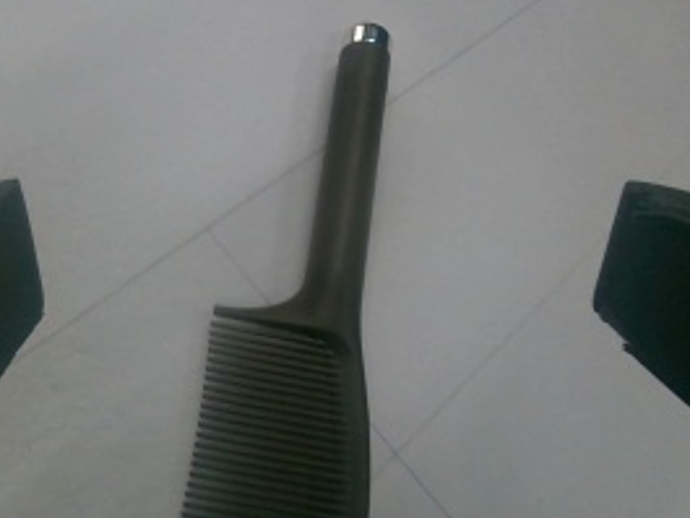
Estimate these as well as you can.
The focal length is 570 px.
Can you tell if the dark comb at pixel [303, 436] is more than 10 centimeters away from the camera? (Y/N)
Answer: Y.
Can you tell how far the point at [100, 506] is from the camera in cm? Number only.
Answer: 14.8
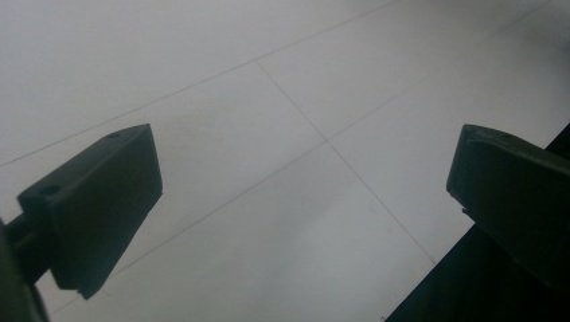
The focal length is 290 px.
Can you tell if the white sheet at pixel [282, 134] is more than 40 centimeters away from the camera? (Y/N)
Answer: N.
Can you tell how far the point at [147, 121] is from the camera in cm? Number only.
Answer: 19.9
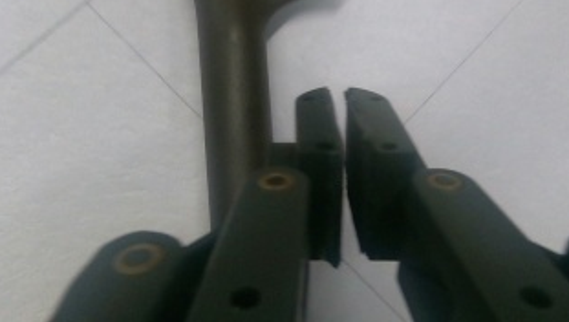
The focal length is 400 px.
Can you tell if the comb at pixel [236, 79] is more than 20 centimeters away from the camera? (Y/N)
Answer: N.
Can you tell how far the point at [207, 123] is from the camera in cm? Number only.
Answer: 11.4
